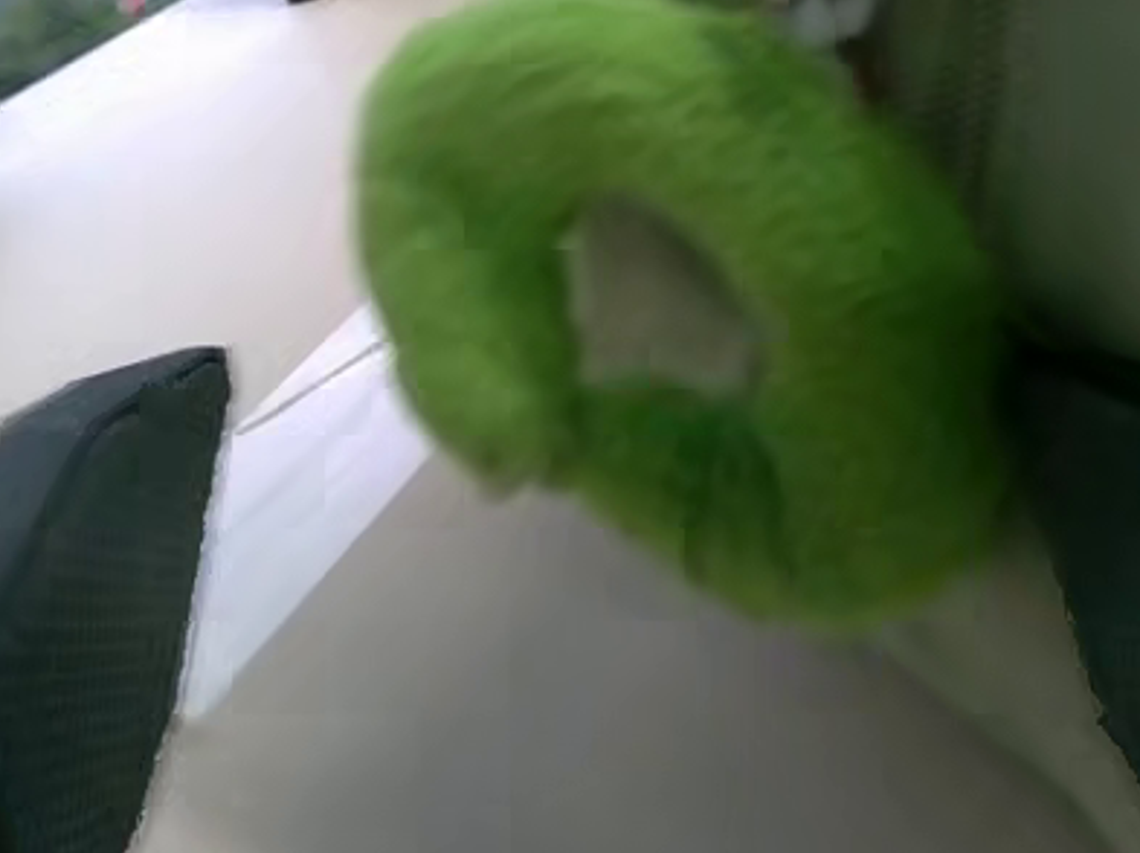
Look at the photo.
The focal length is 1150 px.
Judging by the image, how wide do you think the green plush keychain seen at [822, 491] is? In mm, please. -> 66 millimetres
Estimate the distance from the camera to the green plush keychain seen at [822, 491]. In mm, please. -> 97 millimetres
